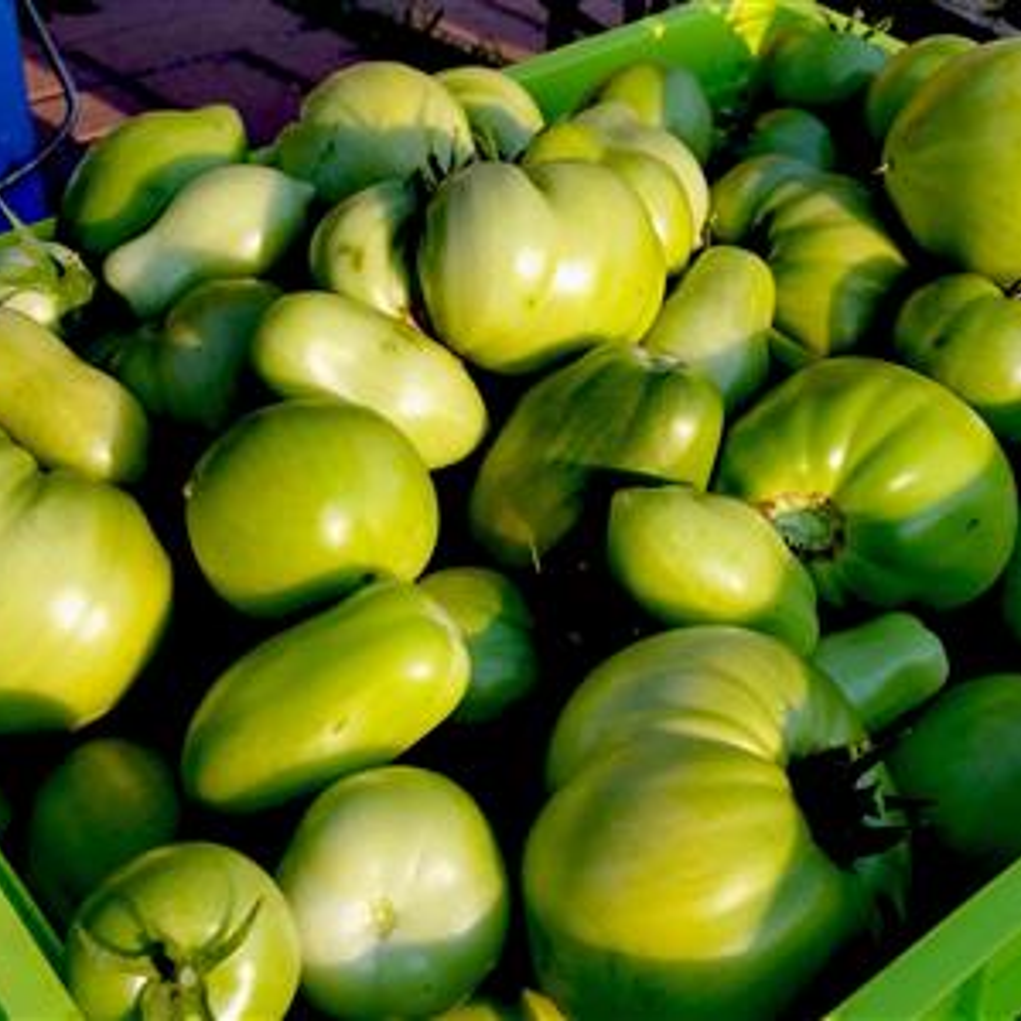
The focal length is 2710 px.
(1) Range to the tomato calyx located at x=848, y=804?
1: 24.3 inches
2: 40.7 inches
Solution: 1
